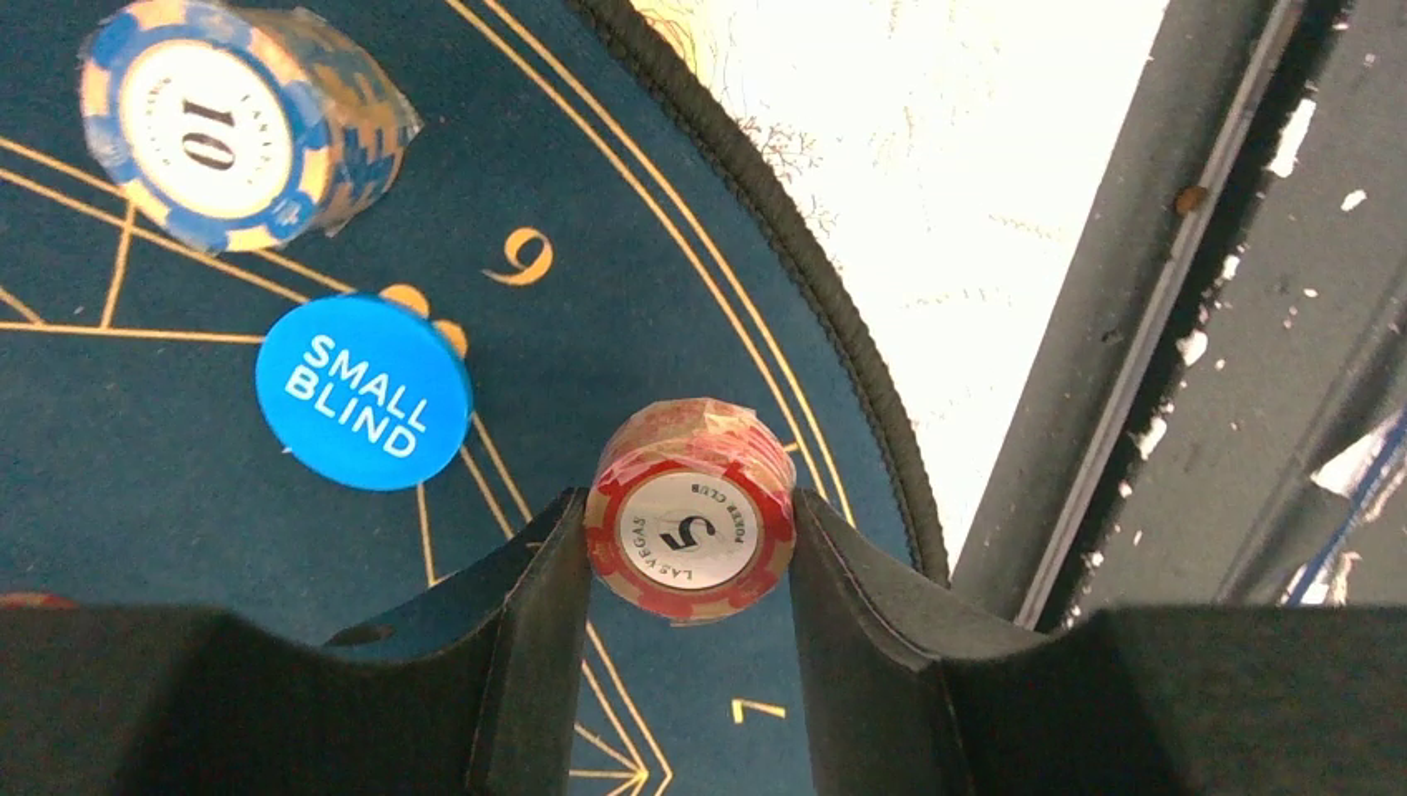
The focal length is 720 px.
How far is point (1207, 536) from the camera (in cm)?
19.6
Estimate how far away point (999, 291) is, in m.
0.169
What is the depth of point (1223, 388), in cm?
17.8
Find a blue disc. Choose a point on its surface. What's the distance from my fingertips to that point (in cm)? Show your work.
Where the fingertips would meet: at (696, 495), depth ≈ 14.9 cm
Blue disc: at (364, 390), depth ≈ 16.9 cm
Forward = object depth - fingertip depth = 16.9 - 14.9 = 2.0 cm
Right of the fingertips ≈ -7.9 cm
Down from the fingertips ≈ -2.2 cm
Distance = sqrt(forward^2 + right^2 + down^2) = sqrt(2.0^2 + (-7.9)^2 + (-2.2)^2) = 8.4 cm
